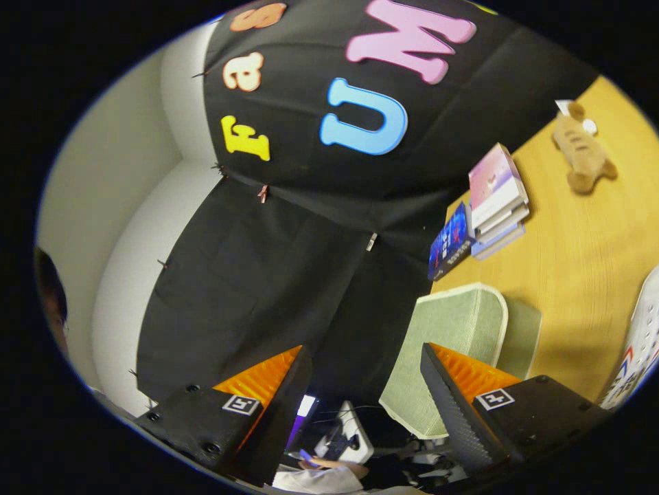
**Question:** Is the dark blue book at pixel (450, 242) or the surface at (384, 306) the nearer one? Use a full sentence.
**Answer:** Looking at the dark blue book at pixel (450, 242) and the surface at (384, 306), the camera sits closer to the dark blue book at pixel (450, 242).

**Question:** Is the surface at (346, 179) or the surface at (474, 236) the nearer one? Use a full sentence.
**Answer:** Looking at the surface at (346, 179) and the surface at (474, 236), the camera sits closer to the surface at (474, 236).

**Question:** Is the surface at (507, 133) or the surface at (393, 304) the nearer one? Use a full sentence.
**Answer:** Looking at the surface at (507, 133) and the surface at (393, 304), the camera sits closer to the surface at (507, 133).

**Question:** Is the surface at (369, 172) or the surface at (272, 249) the nearer one? Use a full sentence.
**Answer:** Looking at the surface at (369, 172) and the surface at (272, 249), the camera sits closer to the surface at (369, 172).

**Question:** Could you tell me how far apart the dark blue book at pixel (450, 242) and the surface at (272, 249) really are in millimeters? Use a full sentence.
**Answer:** The dark blue book at pixel (450, 242) and the surface at (272, 249) sit about 906 millimetres from each other.

**Question:** If I drew a straight line from the surface at (384, 306) to the surface at (474, 236), how long would it be in millimeters? Use a full sentence.
**Answer:** From the surface at (384, 306) to the surface at (474, 236) it is 700 millimetres.

**Question:** Judging from the image, how far is the surface at (369, 172) from the surface at (393, 304) in millimeters? Use a full sentence.
**Answer:** The distance from the surface at (369, 172) to the surface at (393, 304) is 752 millimetres.

